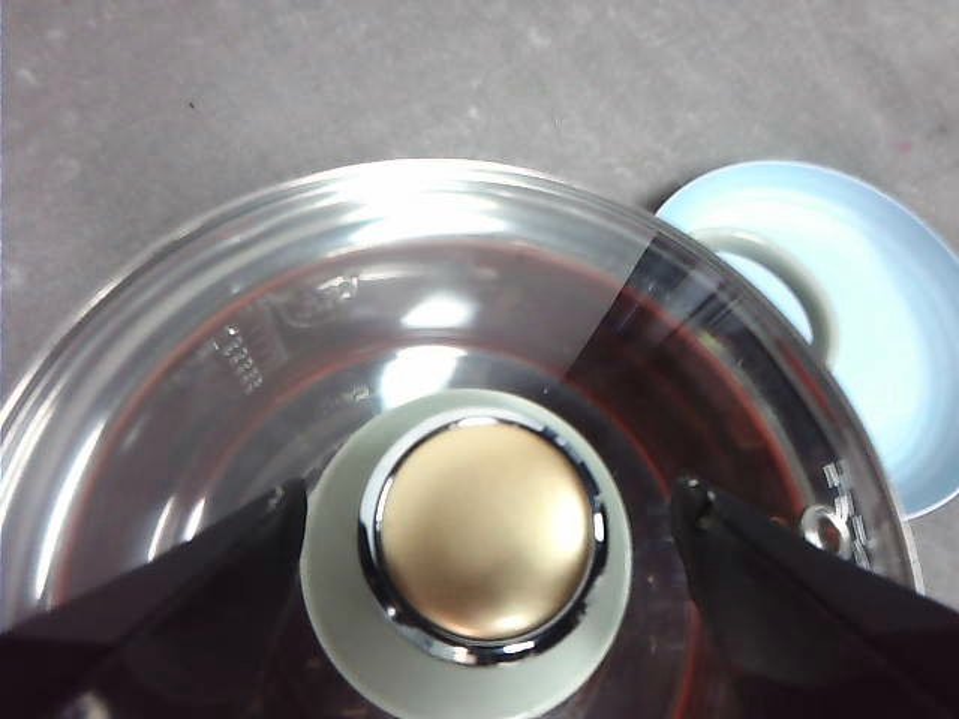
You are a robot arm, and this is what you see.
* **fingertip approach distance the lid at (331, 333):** 10 cm
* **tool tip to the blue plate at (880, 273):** 35 cm
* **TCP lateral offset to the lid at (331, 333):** left: 5 cm
